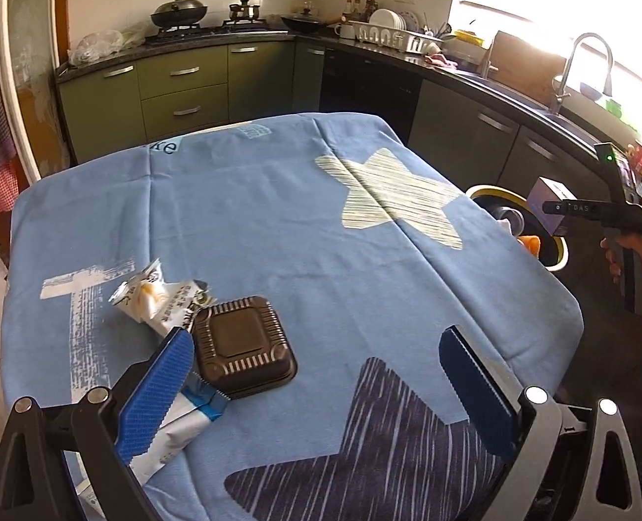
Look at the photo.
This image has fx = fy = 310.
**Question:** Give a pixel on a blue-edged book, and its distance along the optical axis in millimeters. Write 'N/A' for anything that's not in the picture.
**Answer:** N/A

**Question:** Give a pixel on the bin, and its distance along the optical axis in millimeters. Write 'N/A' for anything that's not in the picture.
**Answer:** (560,250), 440 millimeters

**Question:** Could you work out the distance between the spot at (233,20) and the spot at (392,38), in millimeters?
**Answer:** 917 millimeters.

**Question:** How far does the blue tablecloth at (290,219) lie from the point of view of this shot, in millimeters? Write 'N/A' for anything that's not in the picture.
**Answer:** 326 millimeters.

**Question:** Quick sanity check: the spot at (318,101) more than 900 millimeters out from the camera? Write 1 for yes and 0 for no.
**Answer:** 1

